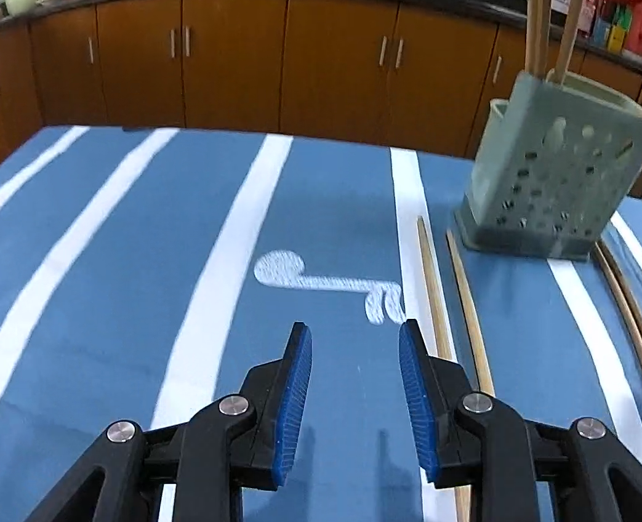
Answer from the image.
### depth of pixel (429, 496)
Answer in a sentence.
In this image, the depth of pixel (429, 496) is roughly 14.9 centimetres.

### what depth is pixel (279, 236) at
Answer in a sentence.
The distance between the camera and pixel (279, 236) comes out to 27.5 centimetres.

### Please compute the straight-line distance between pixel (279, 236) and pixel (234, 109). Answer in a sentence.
In the real scene, pixel (279, 236) and pixel (234, 109) are separated by 123.1 centimetres, point to point.

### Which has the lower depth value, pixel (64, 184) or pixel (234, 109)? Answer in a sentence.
Measured from the camera, the closer of pixel (64, 184) and pixel (234, 109) is pixel (64, 184).

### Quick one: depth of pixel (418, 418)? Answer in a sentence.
Pixel (418, 418) lies at roughly 8.7 centimetres from the camera.

